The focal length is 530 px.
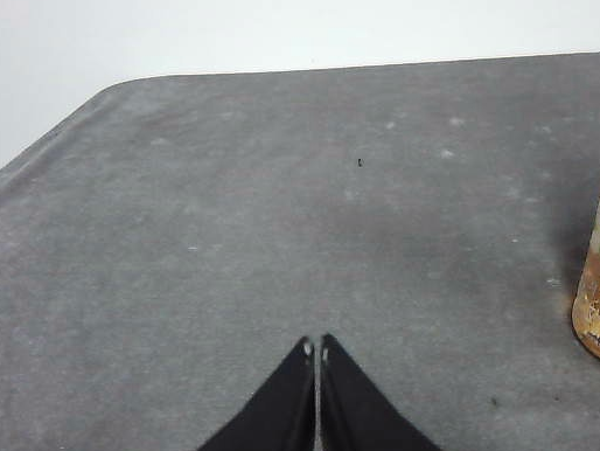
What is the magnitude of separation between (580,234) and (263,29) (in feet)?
1.533

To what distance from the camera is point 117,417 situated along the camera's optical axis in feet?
0.856

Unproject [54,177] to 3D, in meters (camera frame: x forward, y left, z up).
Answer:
(0.490, 0.222, 0.044)

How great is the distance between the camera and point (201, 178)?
459 mm

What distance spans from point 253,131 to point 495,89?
0.868ft

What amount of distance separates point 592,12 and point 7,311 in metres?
0.650

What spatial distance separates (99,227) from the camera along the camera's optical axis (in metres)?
0.409

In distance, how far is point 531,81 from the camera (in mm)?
578

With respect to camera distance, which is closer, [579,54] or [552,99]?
[552,99]

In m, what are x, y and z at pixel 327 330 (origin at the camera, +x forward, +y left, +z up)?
(0.293, -0.015, -0.058)

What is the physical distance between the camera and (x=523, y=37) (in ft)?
2.044

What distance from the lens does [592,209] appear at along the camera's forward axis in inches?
14.19

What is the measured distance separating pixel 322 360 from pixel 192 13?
643mm

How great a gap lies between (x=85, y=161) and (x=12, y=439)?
0.309 metres

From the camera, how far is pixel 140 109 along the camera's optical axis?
63.3 centimetres

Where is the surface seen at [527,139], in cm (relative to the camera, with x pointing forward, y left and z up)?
(45.7, -19.8, 7.5)

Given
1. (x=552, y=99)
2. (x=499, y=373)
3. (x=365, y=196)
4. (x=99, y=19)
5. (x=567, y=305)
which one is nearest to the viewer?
(x=499, y=373)

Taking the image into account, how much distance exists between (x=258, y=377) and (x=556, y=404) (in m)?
0.141

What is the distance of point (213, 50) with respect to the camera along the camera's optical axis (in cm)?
68.4

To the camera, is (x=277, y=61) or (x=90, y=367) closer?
(x=90, y=367)

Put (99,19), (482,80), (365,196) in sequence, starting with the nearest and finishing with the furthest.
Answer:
(365,196) → (482,80) → (99,19)

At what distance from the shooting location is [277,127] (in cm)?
53.7

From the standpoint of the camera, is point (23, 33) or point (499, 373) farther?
point (23, 33)
